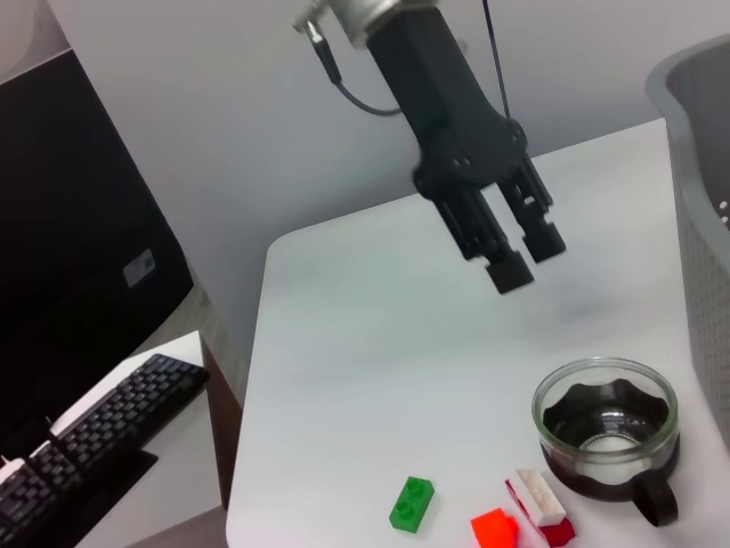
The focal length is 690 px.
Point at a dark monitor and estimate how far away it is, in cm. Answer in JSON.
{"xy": [95, 273], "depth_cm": 83.1}
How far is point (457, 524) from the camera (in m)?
0.403
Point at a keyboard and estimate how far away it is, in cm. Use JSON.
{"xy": [39, 493], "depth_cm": 79.9}
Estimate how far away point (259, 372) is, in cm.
58.2
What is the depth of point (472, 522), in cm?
38.5
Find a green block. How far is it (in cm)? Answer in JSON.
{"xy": [414, 499], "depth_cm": 41.6}
